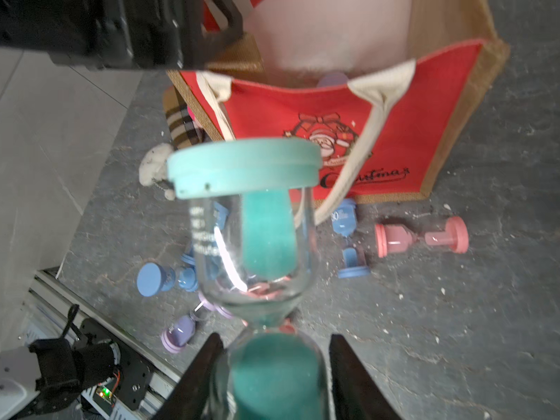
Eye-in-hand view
camera-nearest of the spot at (365,116) and the spot at (12,216) = The spot at (365,116).
distance between the spot at (12,216) and the spot at (527,220) = 91.9 centimetres.
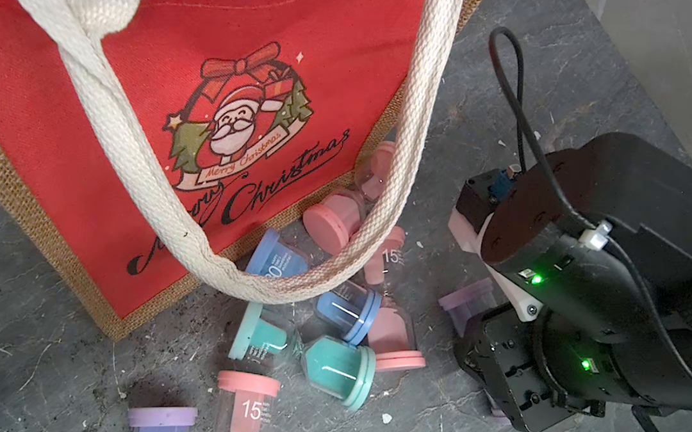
camera-nearest of the spot at (29,145) and the spot at (259,172) = The spot at (29,145).
distance between the spot at (29,145) and the spot at (157,47) = 6.2 centimetres.
